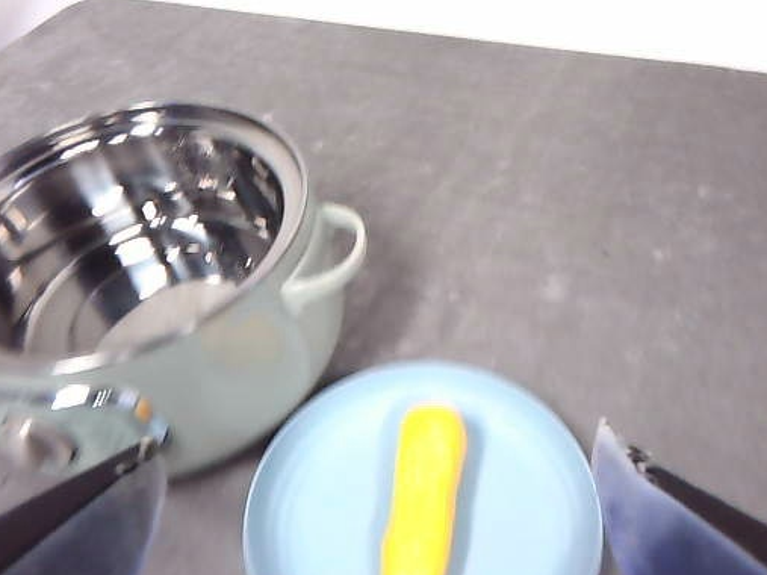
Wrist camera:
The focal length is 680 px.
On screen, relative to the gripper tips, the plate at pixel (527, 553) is lower.
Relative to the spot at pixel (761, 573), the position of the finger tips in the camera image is higher.
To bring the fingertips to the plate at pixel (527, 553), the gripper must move 3.2in to the right, 7.1in down and 7.5in forward.
